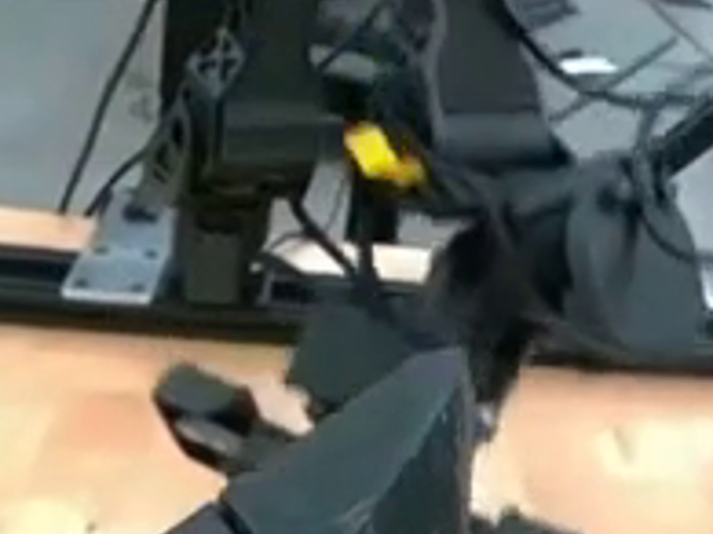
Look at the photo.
(1) What's the range from the camera to the point at (477, 16)? Tell me briefly.
Solution: Estimated at 0.488 metres.
(2) What's the range from the camera to the point at (652, 488)? Tell me briefly.
Solution: Estimated at 0.618 metres.
(3) What's the range from the camera to the point at (254, 305)? Tell me briefly.
Solution: Estimated at 0.739 metres.
(4) What's the range from the camera to the point at (542, 265)? Tell me briefly.
Solution: Estimated at 0.433 metres.
(5) What's the range from the camera to the point at (228, 506)? Tell me briefly.
Solution: Estimated at 0.080 metres.
(6) What's the range from the camera to the point at (696, 473)? Tell me briefly.
Solution: Estimated at 0.633 metres.
(7) the camera and the point at (9, 192) less than 5 metres apart? True or false?
Solution: true
